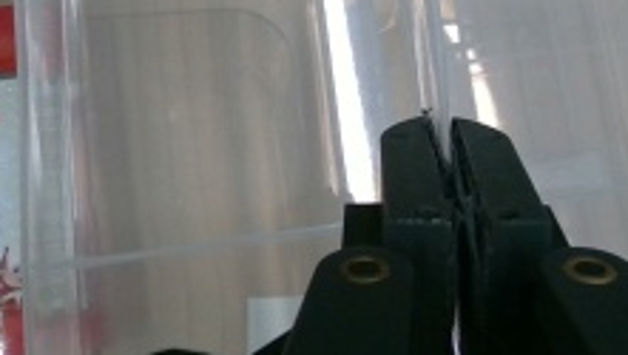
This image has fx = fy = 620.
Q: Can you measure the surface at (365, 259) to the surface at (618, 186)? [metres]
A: Straight line: 0.264 metres.
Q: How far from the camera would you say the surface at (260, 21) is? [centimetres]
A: Approximately 29.1 centimetres.
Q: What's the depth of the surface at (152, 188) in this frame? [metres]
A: Somewhere near 0.279 metres.
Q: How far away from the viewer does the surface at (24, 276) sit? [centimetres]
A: 24.2 centimetres from the camera.
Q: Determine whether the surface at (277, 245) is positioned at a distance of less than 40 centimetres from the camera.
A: Yes.
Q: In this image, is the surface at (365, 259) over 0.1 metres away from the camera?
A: No.
